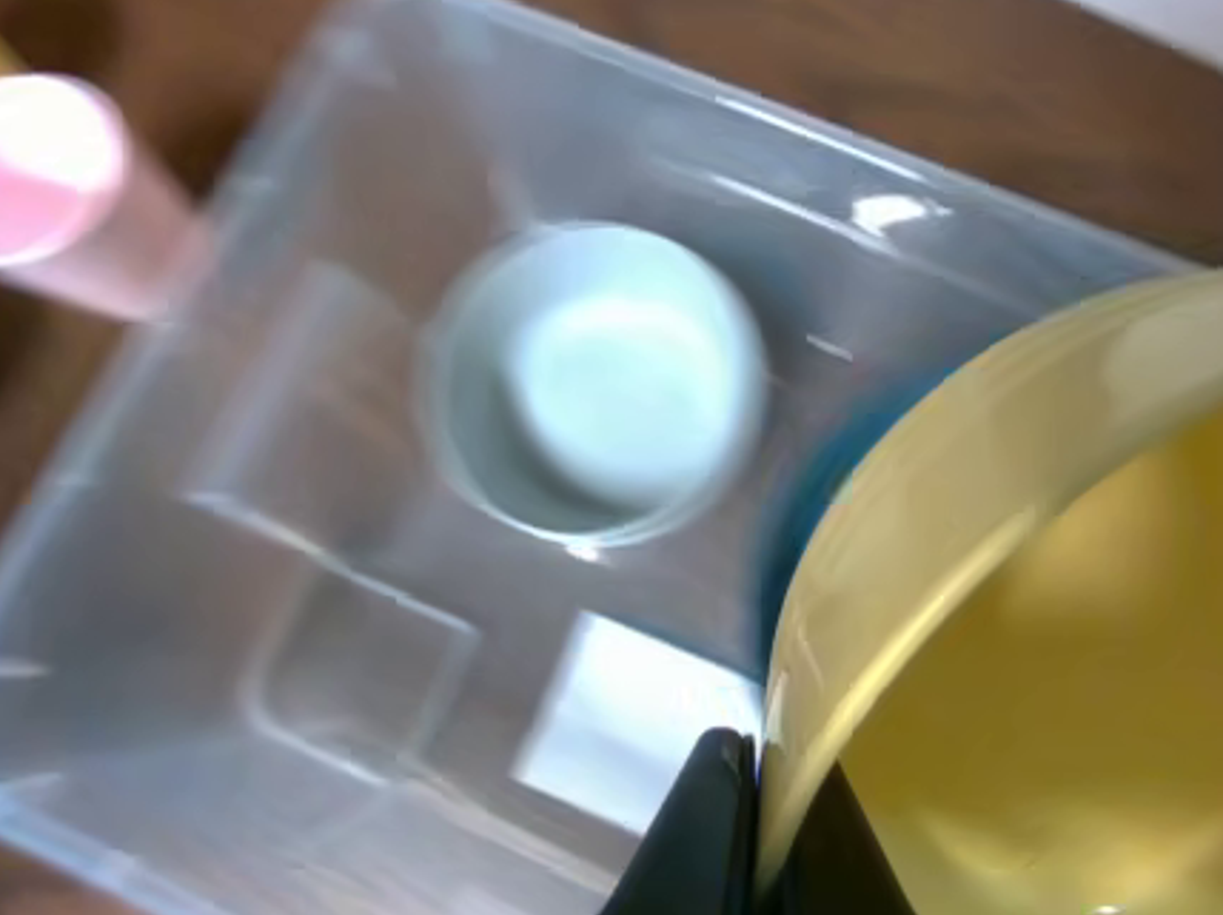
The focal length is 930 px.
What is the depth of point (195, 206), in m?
0.426
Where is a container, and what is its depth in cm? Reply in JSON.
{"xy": [263, 654], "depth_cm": 37.9}
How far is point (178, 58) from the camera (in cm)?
44.4
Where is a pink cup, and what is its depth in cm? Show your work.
Location: (35, 200)
Opposite edges: (16, 282), (81, 85)
Size in the image = sqrt((81 - 16)^2 + (282 - 85)^2) = 207 px
Physical size ≈ 7.8 cm
Depth = focal length * physical size / size in the image = 930 * 7.8 / 207 = 35.0 cm
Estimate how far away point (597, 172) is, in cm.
35.1
